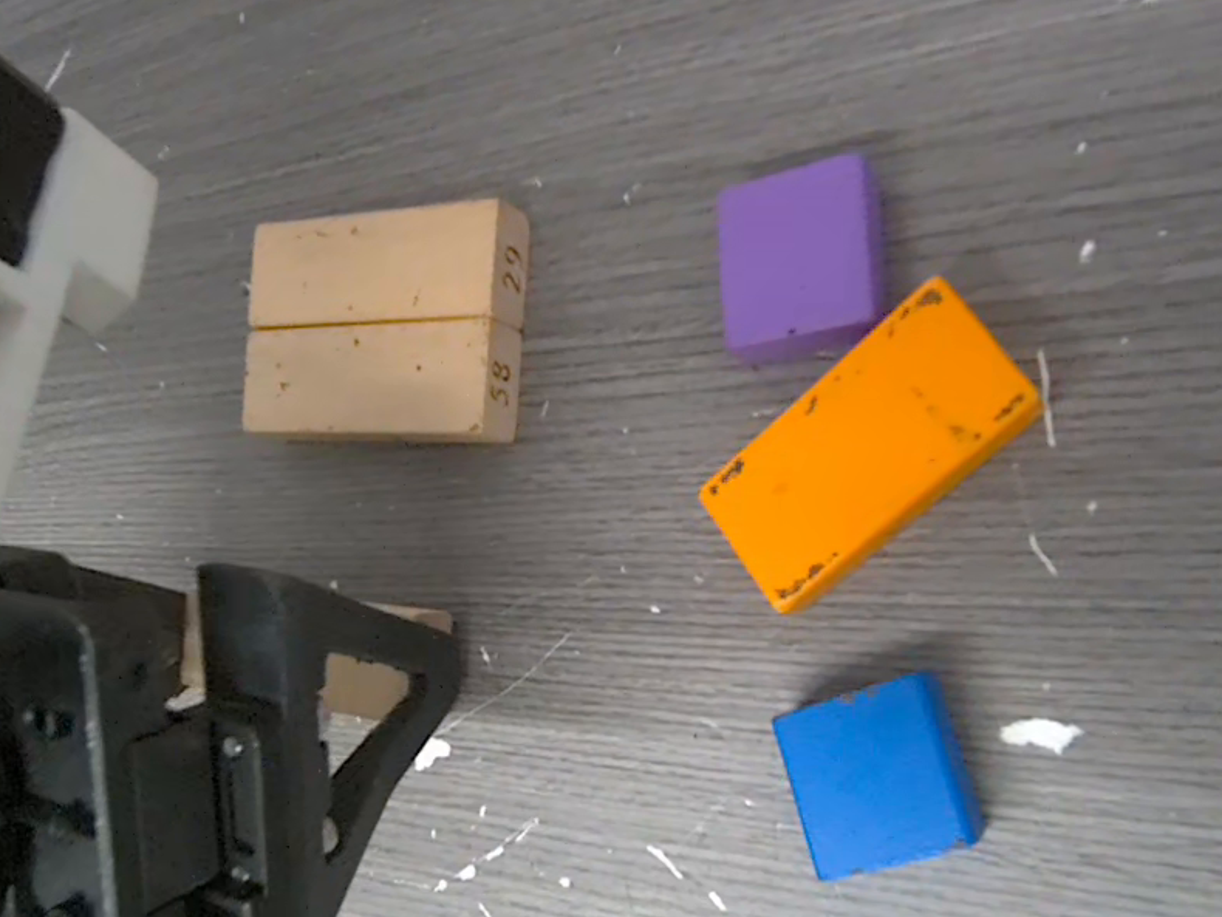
### In a top-to-bottom list of what's in the photo, would the blue cube near (x=879, y=773) be placed after the purple cube near (x=802, y=260)?
Yes

### If the image is read out row by row starting from the top, is the purple cube near (x=802, y=260) reached after the blue cube near (x=879, y=773)?
No

